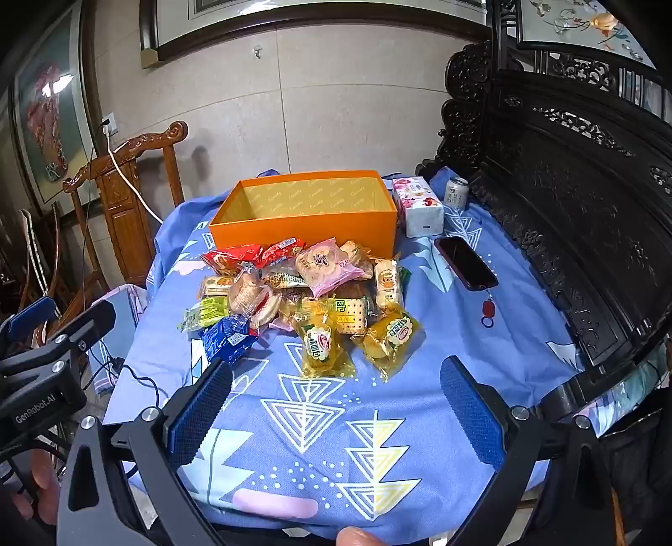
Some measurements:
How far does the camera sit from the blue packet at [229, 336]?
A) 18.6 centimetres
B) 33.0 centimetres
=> B
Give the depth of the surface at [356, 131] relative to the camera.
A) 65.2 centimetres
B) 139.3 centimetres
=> A
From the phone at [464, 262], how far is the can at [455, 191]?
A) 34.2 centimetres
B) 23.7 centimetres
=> B
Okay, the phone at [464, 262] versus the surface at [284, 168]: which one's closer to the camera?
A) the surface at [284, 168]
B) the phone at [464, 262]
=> B
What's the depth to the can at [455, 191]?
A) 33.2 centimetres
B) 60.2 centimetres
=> B
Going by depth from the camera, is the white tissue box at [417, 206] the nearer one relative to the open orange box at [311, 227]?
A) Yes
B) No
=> B
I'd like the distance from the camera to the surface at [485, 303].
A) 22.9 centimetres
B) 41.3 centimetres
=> B
